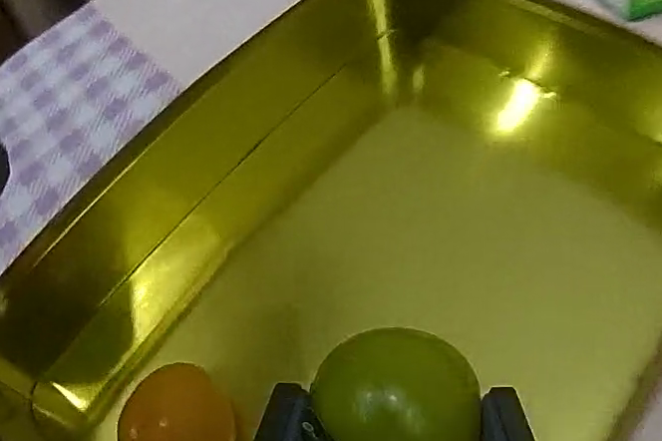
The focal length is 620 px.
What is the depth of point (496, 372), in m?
0.189
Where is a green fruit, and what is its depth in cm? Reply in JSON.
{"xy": [397, 397], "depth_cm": 10.6}
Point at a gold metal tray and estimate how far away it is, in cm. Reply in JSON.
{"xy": [441, 150], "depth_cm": 23.9}
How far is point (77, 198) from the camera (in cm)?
18.4
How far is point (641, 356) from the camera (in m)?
0.186
